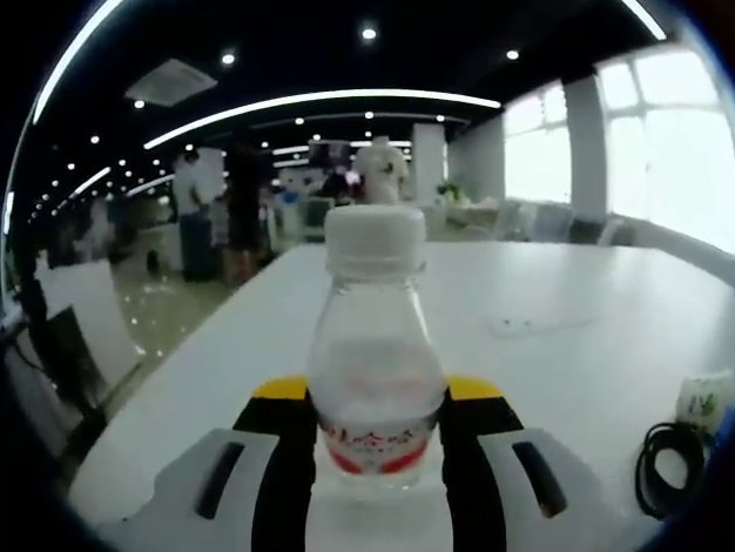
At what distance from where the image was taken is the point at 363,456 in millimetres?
81

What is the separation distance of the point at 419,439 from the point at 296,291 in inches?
16.32

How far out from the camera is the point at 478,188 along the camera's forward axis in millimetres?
4780

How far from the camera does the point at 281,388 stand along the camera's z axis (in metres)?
0.09

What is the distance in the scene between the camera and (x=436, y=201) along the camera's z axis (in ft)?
9.86

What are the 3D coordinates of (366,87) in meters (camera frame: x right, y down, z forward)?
(-0.036, -3.057, 3.217)

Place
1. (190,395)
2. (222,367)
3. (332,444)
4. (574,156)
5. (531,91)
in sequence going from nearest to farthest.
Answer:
1. (332,444)
2. (190,395)
3. (222,367)
4. (574,156)
5. (531,91)

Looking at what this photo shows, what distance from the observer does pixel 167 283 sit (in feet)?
9.24

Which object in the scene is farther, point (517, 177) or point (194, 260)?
point (517, 177)

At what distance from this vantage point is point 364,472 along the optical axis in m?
0.09

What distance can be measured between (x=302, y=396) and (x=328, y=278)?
45.3 centimetres

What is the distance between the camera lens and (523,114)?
276.0cm

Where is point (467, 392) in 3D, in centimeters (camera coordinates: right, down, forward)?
(3.9, 4.6, 8.4)

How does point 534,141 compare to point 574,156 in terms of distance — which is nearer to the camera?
point 574,156

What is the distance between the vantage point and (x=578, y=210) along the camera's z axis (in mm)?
2083

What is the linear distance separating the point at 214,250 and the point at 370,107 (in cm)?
388.3

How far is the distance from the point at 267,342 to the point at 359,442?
0.26 meters

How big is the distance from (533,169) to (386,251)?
4084 millimetres

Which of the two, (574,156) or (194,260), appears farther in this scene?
(194,260)

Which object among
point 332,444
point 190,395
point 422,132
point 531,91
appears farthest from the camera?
point 422,132

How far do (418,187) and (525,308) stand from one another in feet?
17.18

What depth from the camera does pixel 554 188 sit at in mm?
2521

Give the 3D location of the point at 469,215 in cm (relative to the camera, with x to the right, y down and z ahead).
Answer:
(129.3, -77.0, 293.7)
